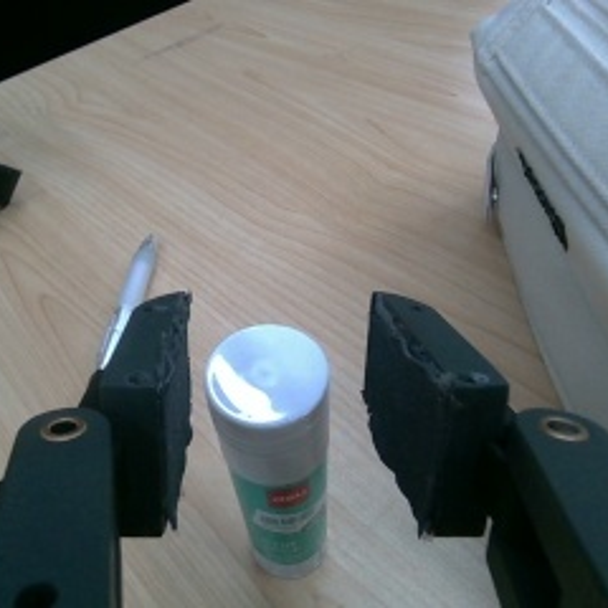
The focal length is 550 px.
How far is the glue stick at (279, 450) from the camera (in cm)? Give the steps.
Physical size ≈ 2.2 cm
Edge pixels: (224, 450), (325, 450)
Apparent size = 325 − 224 = 101 px
Distance from the camera = focal length × physical size ÷ apparent size = 550 × 2.2 ÷ 101 = 12.0 cm
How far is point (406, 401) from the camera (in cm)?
8.6
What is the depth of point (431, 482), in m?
0.08
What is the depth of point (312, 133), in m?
0.34
